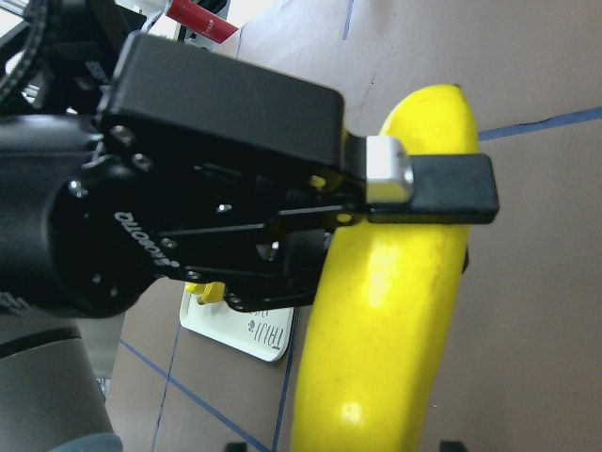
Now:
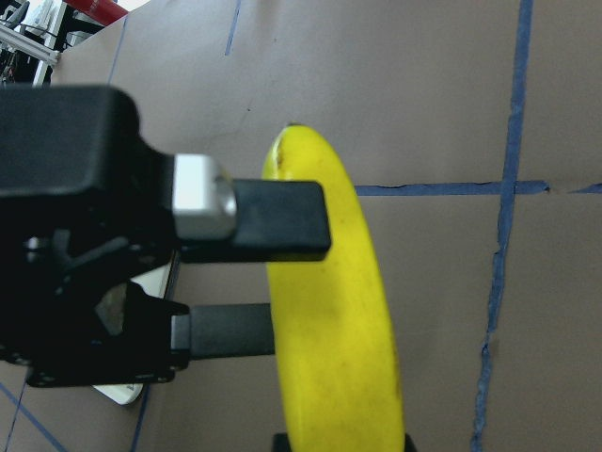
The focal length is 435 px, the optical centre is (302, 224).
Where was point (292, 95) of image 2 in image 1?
[416, 61]
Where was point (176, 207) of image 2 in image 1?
moved
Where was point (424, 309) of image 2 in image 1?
[584, 231]
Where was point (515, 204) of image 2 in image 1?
out of view
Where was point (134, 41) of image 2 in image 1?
[251, 48]
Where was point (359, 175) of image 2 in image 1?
[497, 119]
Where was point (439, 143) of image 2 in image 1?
[585, 72]
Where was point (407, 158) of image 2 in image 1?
[550, 93]
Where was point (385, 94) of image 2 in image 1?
[518, 39]
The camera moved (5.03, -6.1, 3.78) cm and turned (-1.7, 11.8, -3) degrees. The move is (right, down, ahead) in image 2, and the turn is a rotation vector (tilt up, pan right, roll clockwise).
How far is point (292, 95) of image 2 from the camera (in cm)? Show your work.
Same point in image 1: (416, 61)
Lens distortion: small
Without the rotation = (416, 61) rotated by (1.7, -11.8, 3) degrees = (333, 56)
Shift in x = 333 - 292 = 41 px
Pixels from centre = 333 - 302 = 31 px
Depth = (focal length · move right - pixels from centre · move ahead) / shift = (435 · 5.03 - 31 · 3.78) / 41 = (2188.05 - 117.18) / 41 = 2070.87 / 41 = 50.5 cm
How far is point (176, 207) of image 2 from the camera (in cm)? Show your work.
Same point in image 1: it moved, so can't triangulate
Depth ≈ 10.9 cm
